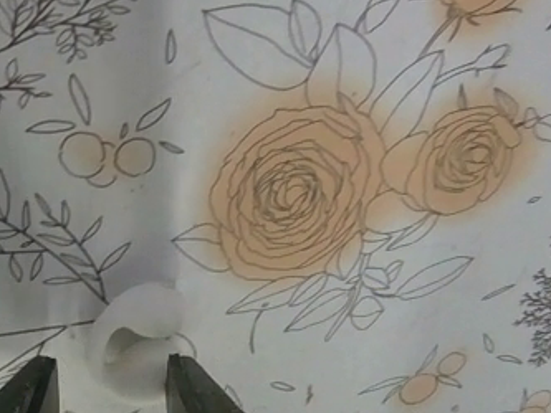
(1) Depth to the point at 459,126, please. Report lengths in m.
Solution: 0.170
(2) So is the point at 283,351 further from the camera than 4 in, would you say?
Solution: yes
